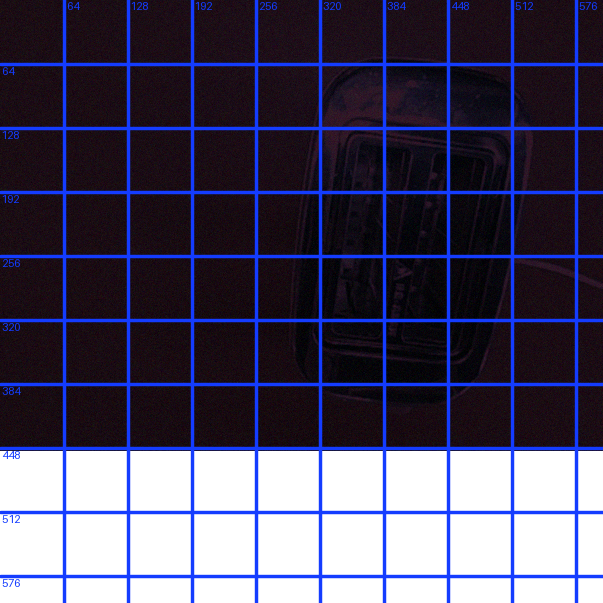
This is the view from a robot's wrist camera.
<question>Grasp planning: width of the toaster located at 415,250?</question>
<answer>The toaster located at 415,250 measures 15.5 cm across.</answer>
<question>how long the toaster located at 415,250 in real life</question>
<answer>Taking its longest dimension, the toaster located at 415,250 measures about 25.5 cm.</answer>
